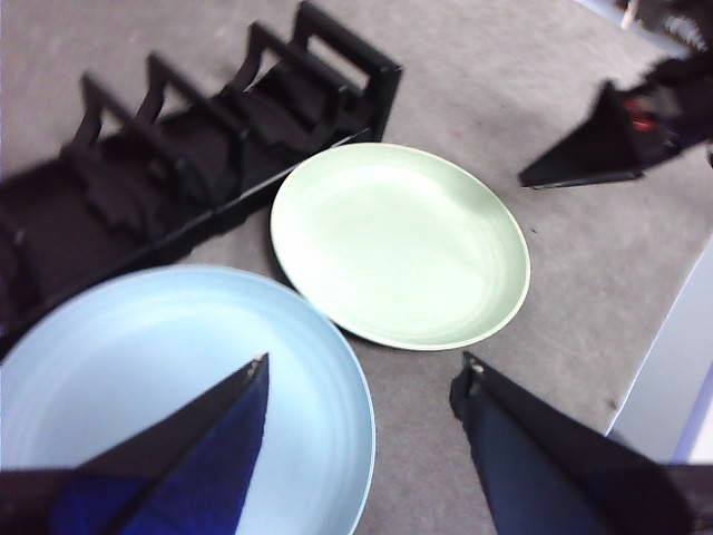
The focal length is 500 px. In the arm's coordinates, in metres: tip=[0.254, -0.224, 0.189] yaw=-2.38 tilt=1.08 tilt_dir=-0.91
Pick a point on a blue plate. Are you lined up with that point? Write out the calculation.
Blue plate: at (125, 353)
Where the gripper would land, going straight down: below the image
Error right in the image ≈ -0.115 m
Error up in the image ≈ 0.096 m
Image right, in the arm's axes = (cos(yaw), sin(yaw)) = (cos(-2.38), sin(-2.38)) = (-0.724, -0.690)
Image up, in the arm's axes = (-sin(yaw), cos(yaw)) = (0.690, -0.724)
Move = error right * image right + error up * image up = -0.115 * (-0.724, -0.690) + 0.096 * (0.690, -0.724) = (0.149, 0.010) m
New position = tip + move = (0.254, -0.224) + (0.149, 0.010) = (0.403, -0.214) m
Length of the move = sqrt(0.149^2 + 0.010^2) = 0.149 m
Lined up (within 0.02 m)? 0.149 >= 0.02, so no
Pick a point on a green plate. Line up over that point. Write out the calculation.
Green plate: at (392, 239)
Where the gripper would land, going straight down: below the image
Error right in the image ≈ 0.054 m
Error up in the image ≈ 0.216 m
Image right, in the arm's axes = (cos(yaw), sin(yaw)) = (cos(-2.38), sin(-2.38)) = (-0.724, -0.690)
Image up, in the arm's axes = (-sin(yaw), cos(yaw)) = (0.690, -0.724)
Move = error right * image right + error up * image up = 0.054 * (-0.724, -0.690) + 0.216 * (0.690, -0.724) = (0.110, -0.194) m
New position = tip + move = (0.254, -0.224) + (0.110, -0.194) = (0.364, -0.418) m
Length of the move = sqrt(0.110^2 + (-0.194)^2) = 0.223 m
Lined up before the move (within 0.02 m)? 0.223 >= 0.02, so no
